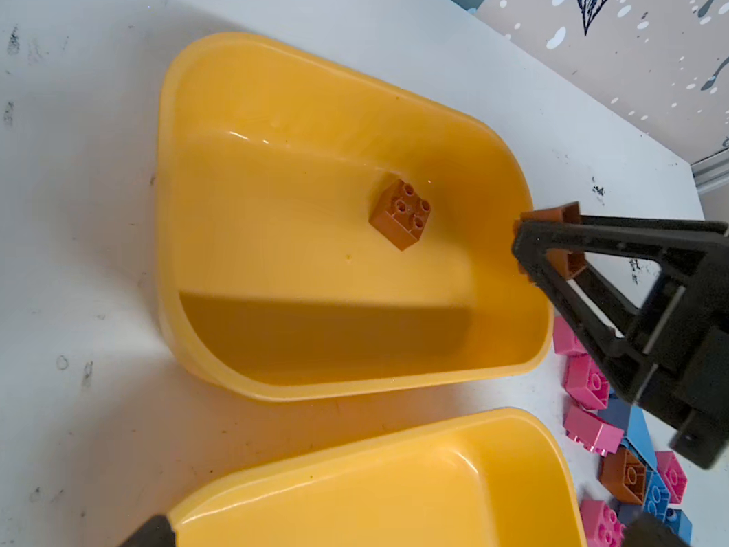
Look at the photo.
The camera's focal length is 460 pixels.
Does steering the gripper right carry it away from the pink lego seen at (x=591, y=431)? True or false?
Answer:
False.
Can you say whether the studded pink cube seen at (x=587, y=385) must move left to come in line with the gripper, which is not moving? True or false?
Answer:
True.
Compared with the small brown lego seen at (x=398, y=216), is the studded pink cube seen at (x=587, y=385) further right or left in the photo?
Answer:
right
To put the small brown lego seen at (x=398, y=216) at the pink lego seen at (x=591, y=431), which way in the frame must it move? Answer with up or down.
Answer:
down
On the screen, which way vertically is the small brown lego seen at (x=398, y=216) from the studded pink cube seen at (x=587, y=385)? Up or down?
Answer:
up
